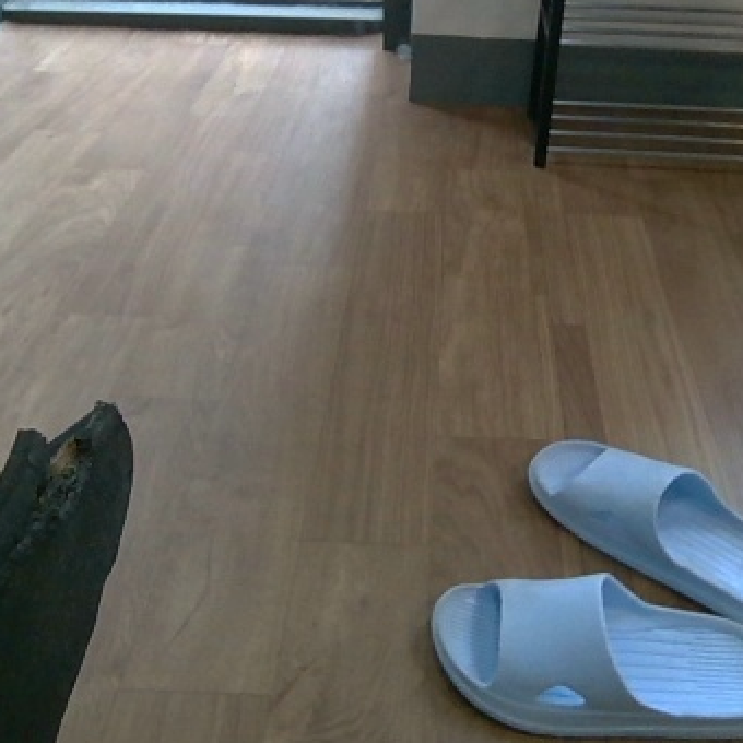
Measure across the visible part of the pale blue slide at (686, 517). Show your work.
Actual size ≈ 8.8 cm
Edge pixels: (655, 577), (706, 481)
Size in pixels = sqrt((706 - 655)^2 + (577 - 481)^2) = 109 px
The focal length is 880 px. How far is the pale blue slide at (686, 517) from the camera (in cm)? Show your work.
Distance = focal length * actual size / size in pixels = 880 * 8.8 / 109 = 71.0 cm
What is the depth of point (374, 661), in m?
0.617
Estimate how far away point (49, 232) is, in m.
1.114
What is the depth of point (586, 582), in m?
0.613
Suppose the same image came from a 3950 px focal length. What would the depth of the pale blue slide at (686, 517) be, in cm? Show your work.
Distance = focal length * actual size / size in pixels = 3950 * 8.8 / 109 = 318.9 cm
